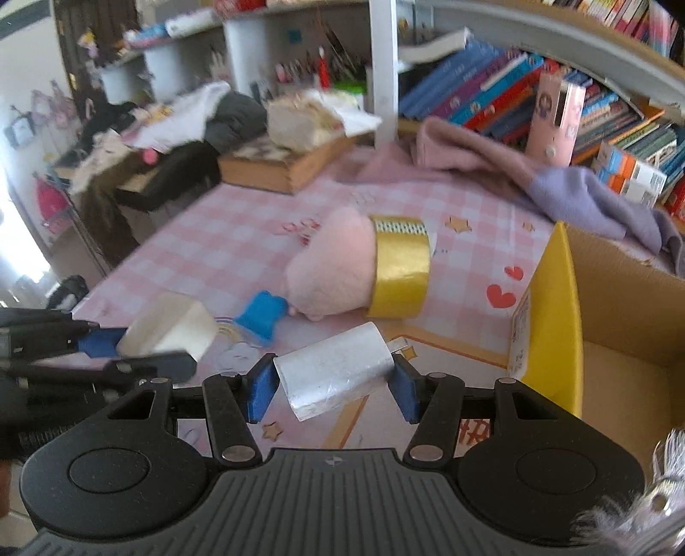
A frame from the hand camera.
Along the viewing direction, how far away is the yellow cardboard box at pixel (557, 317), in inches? 6.5
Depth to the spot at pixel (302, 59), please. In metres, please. 0.747
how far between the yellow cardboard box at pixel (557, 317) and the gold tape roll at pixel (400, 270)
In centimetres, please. 12.1
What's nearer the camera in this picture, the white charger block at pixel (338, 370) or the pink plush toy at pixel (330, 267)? white charger block
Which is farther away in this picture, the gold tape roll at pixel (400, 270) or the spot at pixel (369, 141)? spot at pixel (369, 141)
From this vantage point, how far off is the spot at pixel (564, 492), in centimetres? 3.7
